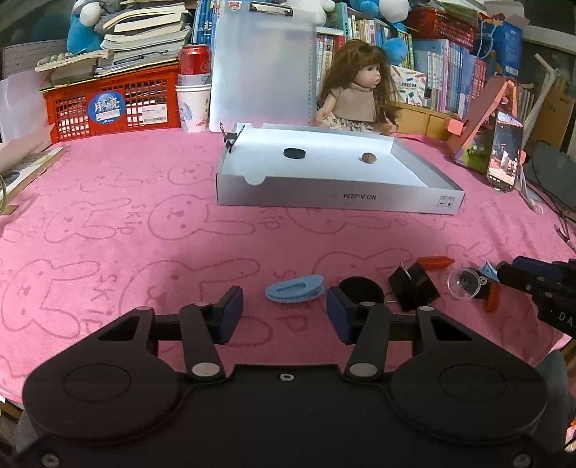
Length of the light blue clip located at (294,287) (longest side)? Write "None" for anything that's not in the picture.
Approx. 4 cm.
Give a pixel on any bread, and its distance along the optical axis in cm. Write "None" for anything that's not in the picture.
None
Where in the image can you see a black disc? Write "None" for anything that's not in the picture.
(294,153)
